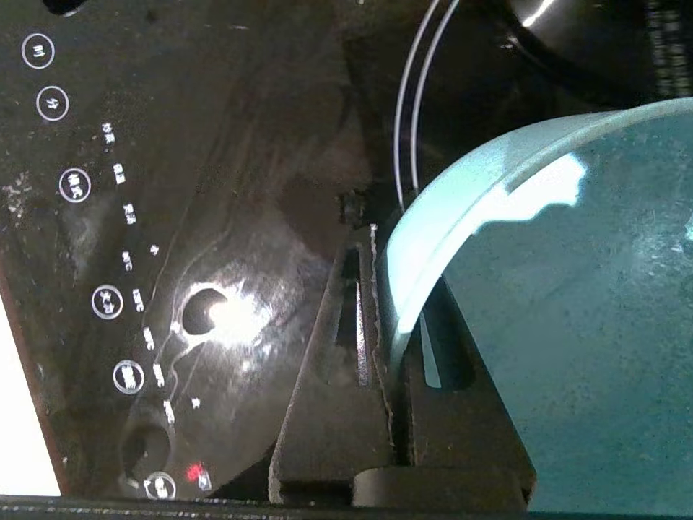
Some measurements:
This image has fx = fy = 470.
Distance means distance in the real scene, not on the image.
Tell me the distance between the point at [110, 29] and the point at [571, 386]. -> Somewhere around 0.227 meters.
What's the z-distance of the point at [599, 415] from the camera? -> Close to 0.173 meters.
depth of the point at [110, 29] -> Roughly 0.188 meters.
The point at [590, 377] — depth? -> I'd estimate 0.174 meters.
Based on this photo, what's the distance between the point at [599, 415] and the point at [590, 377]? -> Close to 0.014 meters.
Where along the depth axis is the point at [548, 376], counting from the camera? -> 0.173 meters.
